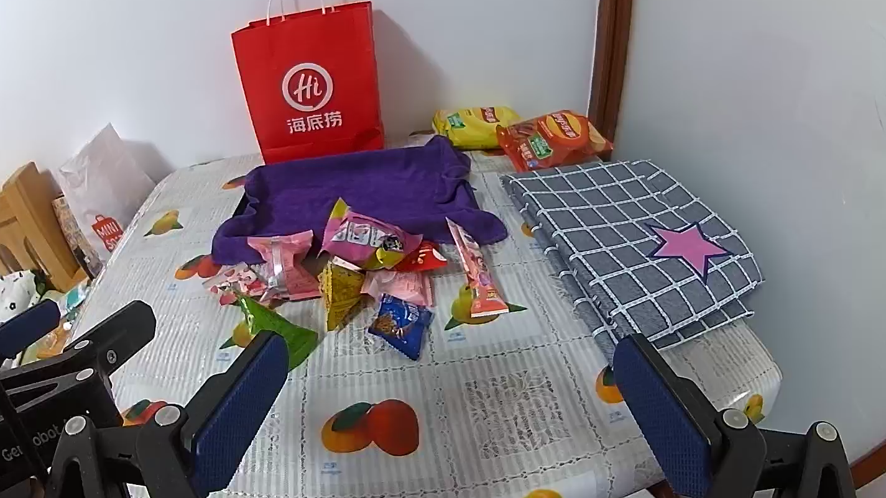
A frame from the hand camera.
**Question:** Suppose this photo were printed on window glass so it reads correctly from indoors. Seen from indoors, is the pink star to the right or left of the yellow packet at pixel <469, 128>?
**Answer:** right

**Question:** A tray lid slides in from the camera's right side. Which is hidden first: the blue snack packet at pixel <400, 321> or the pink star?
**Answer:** the pink star

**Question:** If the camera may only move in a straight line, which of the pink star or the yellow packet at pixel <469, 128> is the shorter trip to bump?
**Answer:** the pink star

